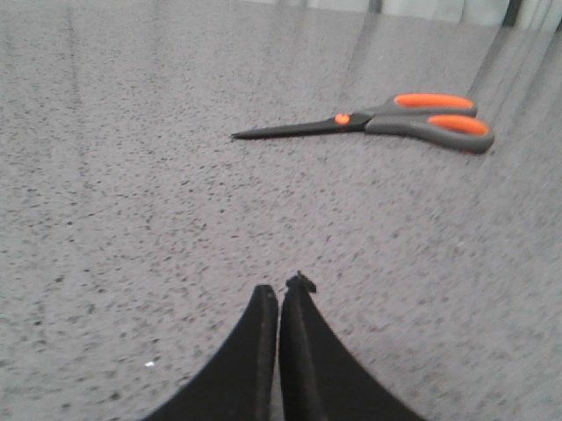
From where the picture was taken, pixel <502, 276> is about 20cm away.
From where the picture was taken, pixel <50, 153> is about 23cm away.
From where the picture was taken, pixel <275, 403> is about 14cm away.
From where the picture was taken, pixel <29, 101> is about 27cm away.
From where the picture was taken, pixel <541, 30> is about 69cm away.
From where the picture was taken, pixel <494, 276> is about 20cm away.
